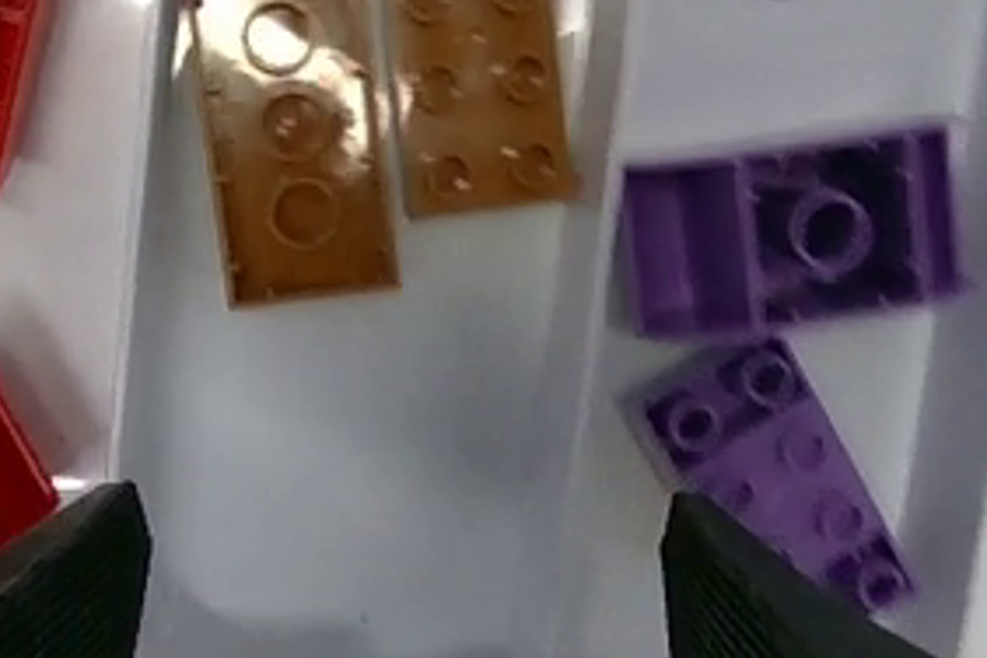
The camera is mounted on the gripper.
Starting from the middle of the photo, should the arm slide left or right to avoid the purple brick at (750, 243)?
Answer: left
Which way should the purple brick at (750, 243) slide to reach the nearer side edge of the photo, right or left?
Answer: right
